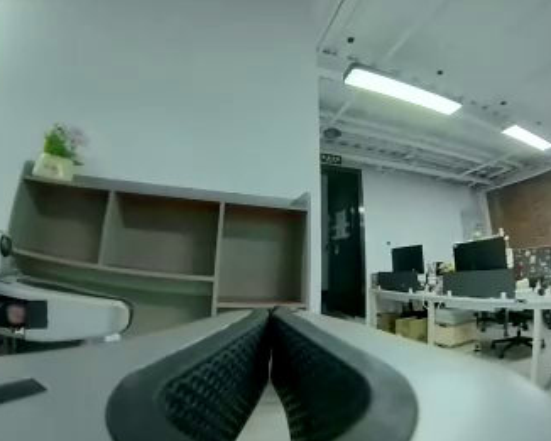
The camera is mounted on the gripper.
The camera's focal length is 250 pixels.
quick q: the point at <230, 4> under 220 centimeters from the cam? Reply YES or NO.
YES

the point at <73, 279> further from lens than the point at <416, 200>
Reply YES or NO.
NO

Answer this for the image: the point at <357, 183> closer to the camera than the point at <264, 316>? Reply YES or NO.
NO

Please determine how far apart the point at <264, 316> and the point at <357, 183> are. In cm, please. Tell me briefly.
About 411.7 centimeters.

Can you tell me whether the point at <465, 16> or the point at <196, 173> is closer to the camera? Tell me briefly.
The point at <196, 173>.

If you measured straight from the point at <196, 173> to the point at <73, 279> with a ruler, what would you get, in cm? Tell me briefly.
Roughly 52.1 centimeters in a straight line.

